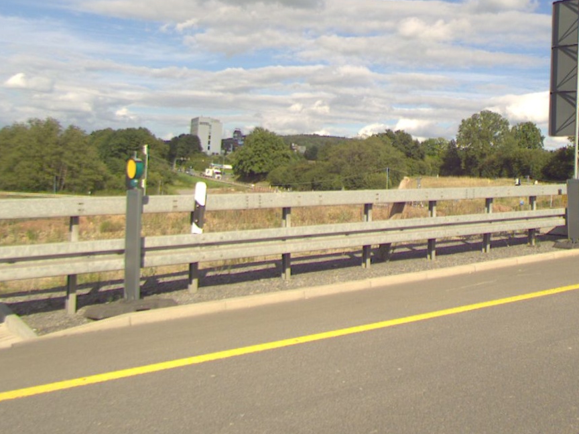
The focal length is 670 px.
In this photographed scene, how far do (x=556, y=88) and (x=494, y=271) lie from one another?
6.97m

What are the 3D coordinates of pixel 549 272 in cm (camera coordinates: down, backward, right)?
(76, -903, 365)

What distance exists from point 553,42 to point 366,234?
8.22m

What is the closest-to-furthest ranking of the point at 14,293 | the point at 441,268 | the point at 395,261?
1. the point at 441,268
2. the point at 395,261
3. the point at 14,293

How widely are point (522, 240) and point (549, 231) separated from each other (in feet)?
6.09

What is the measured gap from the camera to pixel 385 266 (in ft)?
30.9

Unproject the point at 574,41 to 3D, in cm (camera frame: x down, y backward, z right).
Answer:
(-372, -1386, 633)

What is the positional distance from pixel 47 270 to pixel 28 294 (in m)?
5.38

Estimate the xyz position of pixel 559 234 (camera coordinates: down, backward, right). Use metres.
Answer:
(0.35, -12.93, 5.45)

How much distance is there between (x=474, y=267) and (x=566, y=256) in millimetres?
2254

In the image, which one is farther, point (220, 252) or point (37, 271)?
point (220, 252)

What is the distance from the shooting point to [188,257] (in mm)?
7501

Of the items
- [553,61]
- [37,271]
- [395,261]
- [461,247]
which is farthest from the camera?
[553,61]

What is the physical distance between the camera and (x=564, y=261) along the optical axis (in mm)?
9994

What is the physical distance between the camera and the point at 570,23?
45.7ft

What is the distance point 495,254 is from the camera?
1038cm

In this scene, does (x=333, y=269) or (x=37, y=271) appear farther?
(x=333, y=269)

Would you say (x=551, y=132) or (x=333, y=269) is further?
(x=551, y=132)

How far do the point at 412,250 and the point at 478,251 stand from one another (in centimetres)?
109

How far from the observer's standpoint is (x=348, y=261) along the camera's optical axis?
32.3 ft

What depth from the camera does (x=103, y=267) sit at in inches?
275

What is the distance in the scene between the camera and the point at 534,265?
9.73 m

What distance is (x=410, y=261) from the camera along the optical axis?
32.0ft
